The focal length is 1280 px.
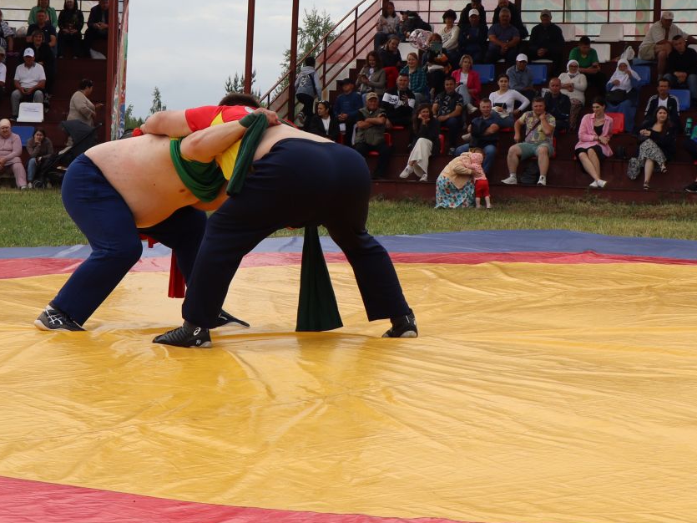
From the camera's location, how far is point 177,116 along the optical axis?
521 cm

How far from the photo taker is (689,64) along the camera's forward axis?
16935 mm

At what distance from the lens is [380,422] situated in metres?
3.74

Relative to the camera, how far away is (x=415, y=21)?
20180 mm

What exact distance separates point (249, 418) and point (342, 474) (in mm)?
615

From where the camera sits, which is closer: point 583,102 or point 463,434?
point 463,434

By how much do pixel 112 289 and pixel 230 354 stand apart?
34.2 inches

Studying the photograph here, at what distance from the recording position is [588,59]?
17.5 m

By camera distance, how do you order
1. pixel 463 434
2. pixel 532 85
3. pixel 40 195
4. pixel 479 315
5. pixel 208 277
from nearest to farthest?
pixel 463 434, pixel 208 277, pixel 479 315, pixel 40 195, pixel 532 85

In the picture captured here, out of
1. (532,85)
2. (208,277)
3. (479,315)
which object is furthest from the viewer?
(532,85)

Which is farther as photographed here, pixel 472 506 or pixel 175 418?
pixel 175 418

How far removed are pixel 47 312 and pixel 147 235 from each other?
0.63 meters

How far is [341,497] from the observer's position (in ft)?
9.92

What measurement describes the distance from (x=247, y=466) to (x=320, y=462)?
7.5 inches

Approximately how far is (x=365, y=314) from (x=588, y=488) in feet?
9.78

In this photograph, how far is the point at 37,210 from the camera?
486 inches

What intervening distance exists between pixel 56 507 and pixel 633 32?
61.4 ft

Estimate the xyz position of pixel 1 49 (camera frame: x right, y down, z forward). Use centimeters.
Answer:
(-509, -309, 1834)

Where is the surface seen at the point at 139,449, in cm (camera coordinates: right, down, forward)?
(-55, 50, 341)

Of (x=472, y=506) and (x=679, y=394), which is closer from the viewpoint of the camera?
(x=472, y=506)

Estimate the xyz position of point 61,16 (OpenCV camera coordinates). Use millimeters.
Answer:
(-4525, -3854, 19731)

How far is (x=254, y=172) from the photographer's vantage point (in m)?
4.89

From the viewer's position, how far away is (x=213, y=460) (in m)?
3.32
